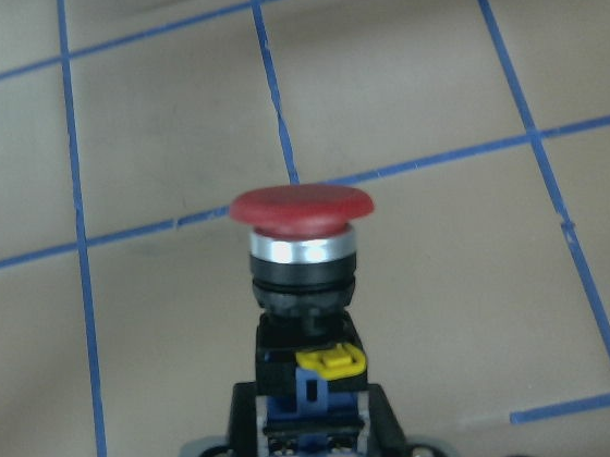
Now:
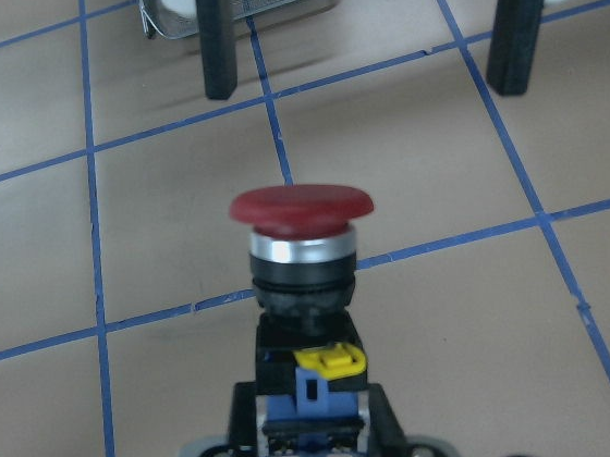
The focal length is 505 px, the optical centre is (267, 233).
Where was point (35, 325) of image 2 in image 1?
[13, 240]
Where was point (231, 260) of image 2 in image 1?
[215, 175]
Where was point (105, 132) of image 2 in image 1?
[80, 37]
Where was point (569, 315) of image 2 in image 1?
[553, 233]
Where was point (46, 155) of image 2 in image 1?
[17, 61]
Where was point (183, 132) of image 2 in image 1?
[164, 39]
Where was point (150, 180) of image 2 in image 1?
[130, 90]
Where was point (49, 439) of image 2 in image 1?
[32, 350]
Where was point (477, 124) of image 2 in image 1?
[475, 36]
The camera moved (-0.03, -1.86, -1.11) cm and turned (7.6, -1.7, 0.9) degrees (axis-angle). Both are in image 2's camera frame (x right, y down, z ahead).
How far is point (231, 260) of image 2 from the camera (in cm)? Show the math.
In image 1: (215, 175)
Lens distortion: small
Without the rotation = (215, 175) rotated by (-7.6, 1.7, -0.9) degrees = (230, 243)
Disparity in y = 243 − 260 = -17 px
Pixels from centre = 243 − 233 = 10 px
Depth = (focal length × move down − pixels from centre × move ahead) ÷ disparity = (505 × (-1.86) − 10 × (-1.11)) ÷ (-17) = (-939.3 − (-11.1)) ÷ (-17) = -928.2 ÷ (-17) = 54.6 cm
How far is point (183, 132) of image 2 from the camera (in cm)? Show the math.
In image 1: (164, 39)
Lens distortion: small
Without the rotation = (164, 39) rotated by (-7.6, 1.7, -0.9) degrees = (181, 115)
Disparity in y = 115 − 132 = -17 px
Pixels from centre = 115 − 233 = -118 px
Depth = (focal length × move down − pixels from centre × move ahead) ÷ disparity = (505 × (-1.86) − (-118) × (-1.11)) ÷ (-17) = (-939.3 − 130.98) ÷ (-17) = -1070.28 ÷ (-17) = 63.0 cm
